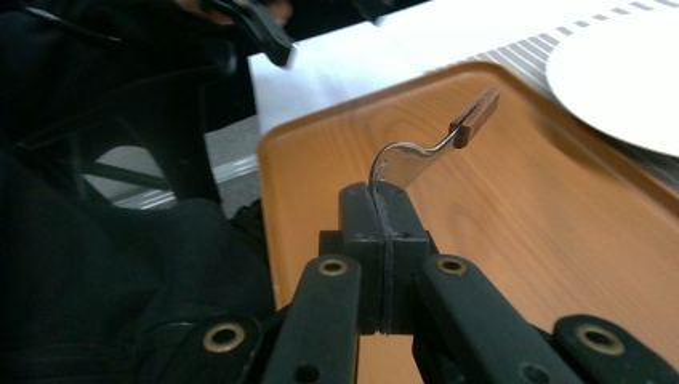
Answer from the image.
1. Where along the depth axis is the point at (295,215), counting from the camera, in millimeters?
About 294 millimeters from the camera.
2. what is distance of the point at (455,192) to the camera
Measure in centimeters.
About 27.1 centimeters.
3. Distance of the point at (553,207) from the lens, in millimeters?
It's roughly 244 millimeters from the lens.
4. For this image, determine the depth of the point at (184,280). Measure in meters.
It's about 0.246 meters away.
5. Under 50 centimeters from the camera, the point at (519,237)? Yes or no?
Yes
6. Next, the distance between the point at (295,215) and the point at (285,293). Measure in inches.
Around 2.8 inches.
